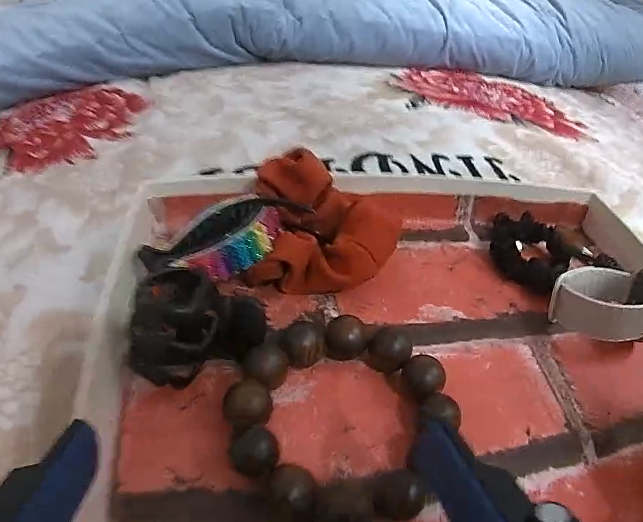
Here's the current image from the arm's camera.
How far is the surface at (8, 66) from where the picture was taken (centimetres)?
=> 47.1 centimetres
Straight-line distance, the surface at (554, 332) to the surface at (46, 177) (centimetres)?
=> 39.7 centimetres
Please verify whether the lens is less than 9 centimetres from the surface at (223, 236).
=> Nope
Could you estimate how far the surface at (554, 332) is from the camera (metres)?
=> 0.222 metres
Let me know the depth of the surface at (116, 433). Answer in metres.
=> 0.149 metres
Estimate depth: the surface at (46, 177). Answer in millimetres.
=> 324 millimetres
